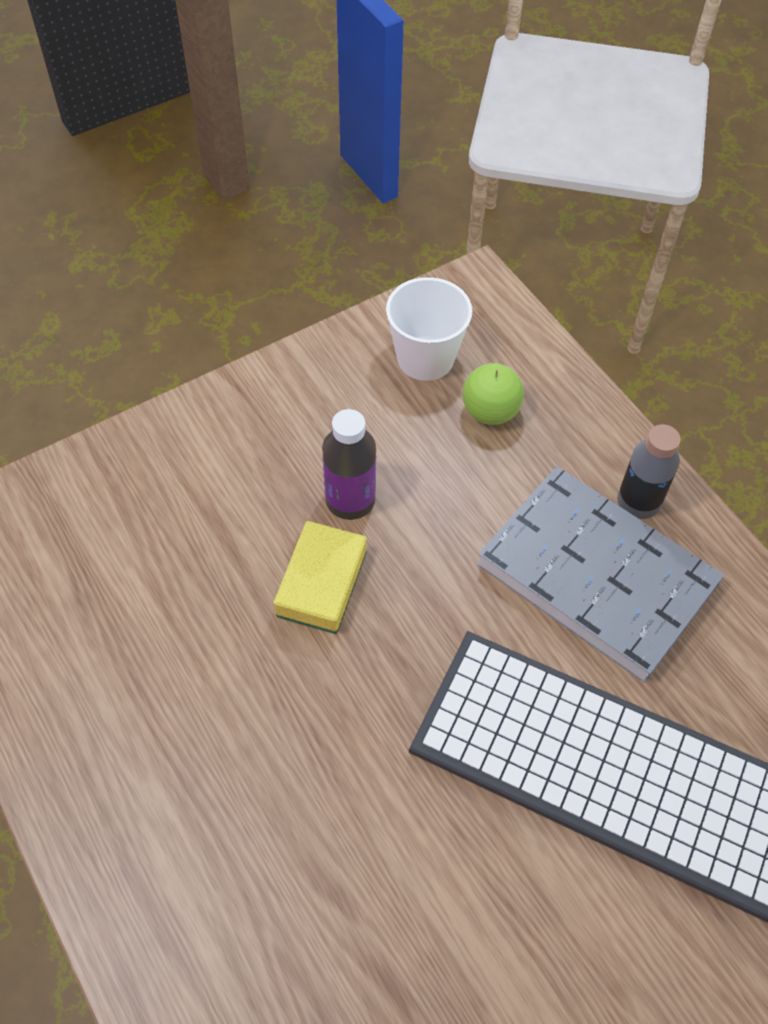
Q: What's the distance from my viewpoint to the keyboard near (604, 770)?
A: From the lens, the keyboard near (604, 770) is about 38.0 inches away.
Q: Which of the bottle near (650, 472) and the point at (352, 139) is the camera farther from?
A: Of the two, the bottle near (650, 472) and the point at (352, 139), the farther is the point at (352, 139).
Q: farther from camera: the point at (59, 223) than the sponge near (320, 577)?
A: yes
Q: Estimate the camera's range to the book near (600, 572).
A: From the viewpoint of this photo, the book near (600, 572) is 41.8 inches away.
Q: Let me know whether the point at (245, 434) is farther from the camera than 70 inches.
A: no
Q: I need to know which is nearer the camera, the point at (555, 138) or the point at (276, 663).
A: For the point at (555, 138) versus the point at (276, 663), closer to the camera is the point at (276, 663).
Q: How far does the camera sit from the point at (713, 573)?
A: The camera sees the point at (713, 573) at a depth of 41.9 inches.
